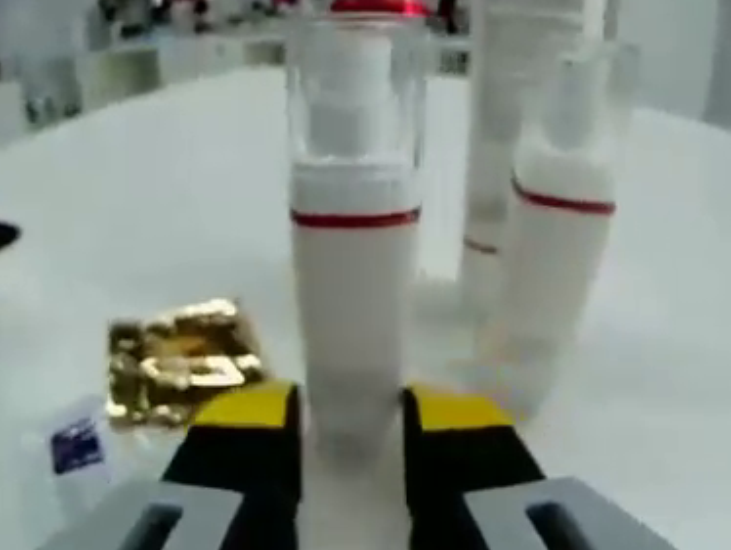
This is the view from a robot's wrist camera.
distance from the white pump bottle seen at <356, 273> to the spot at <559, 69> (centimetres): 6.8
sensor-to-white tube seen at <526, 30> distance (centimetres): 11.6
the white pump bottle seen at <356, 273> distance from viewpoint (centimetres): 8.5
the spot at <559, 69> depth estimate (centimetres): 8.3
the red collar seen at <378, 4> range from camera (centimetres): 12.0
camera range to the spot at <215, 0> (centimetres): 402.2
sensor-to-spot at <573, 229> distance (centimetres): 9.4
